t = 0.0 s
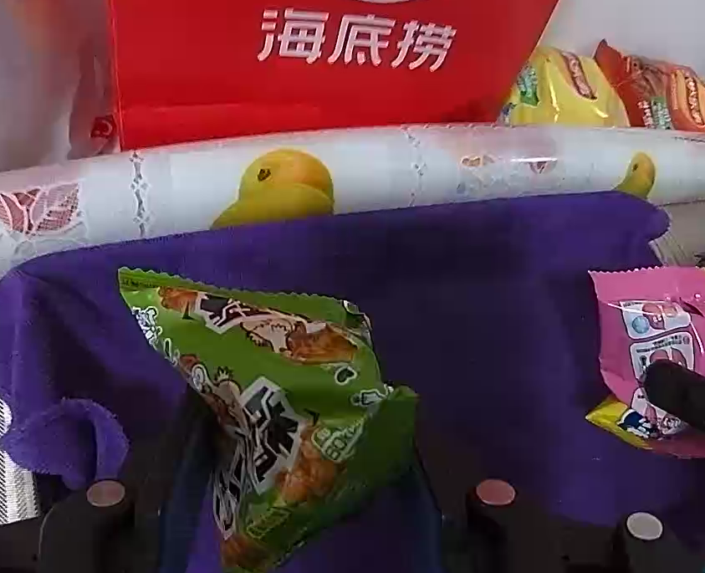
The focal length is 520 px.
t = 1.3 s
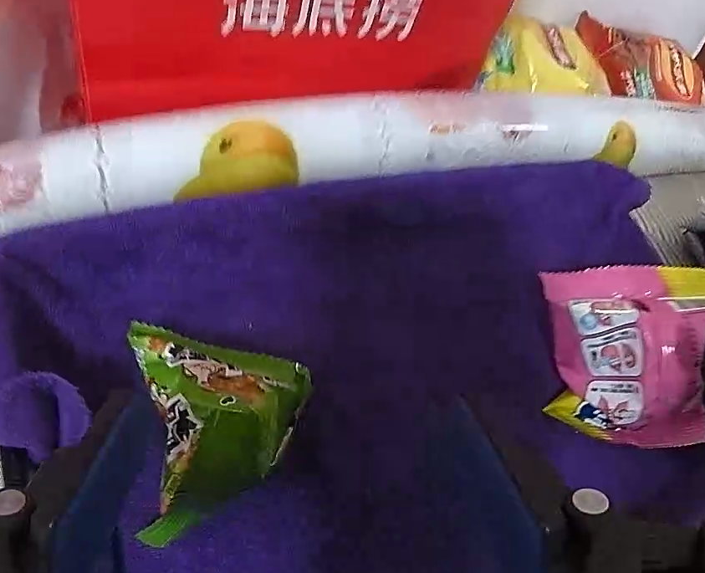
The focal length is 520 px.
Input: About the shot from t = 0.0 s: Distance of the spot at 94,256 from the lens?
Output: Approximately 179 mm
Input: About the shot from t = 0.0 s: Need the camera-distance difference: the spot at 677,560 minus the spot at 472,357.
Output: Approximately -178 mm
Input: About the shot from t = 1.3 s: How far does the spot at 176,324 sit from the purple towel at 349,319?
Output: Approximately 74 mm
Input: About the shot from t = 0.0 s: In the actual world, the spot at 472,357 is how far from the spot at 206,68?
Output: Approximately 180 mm
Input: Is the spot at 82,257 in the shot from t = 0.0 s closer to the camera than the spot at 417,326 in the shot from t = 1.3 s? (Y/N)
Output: Y
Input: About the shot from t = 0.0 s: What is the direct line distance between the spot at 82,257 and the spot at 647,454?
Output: Approximately 278 mm
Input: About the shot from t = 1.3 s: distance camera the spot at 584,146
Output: Approximately 281 mm
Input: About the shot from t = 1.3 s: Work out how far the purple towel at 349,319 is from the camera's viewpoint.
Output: Approximately 225 mm
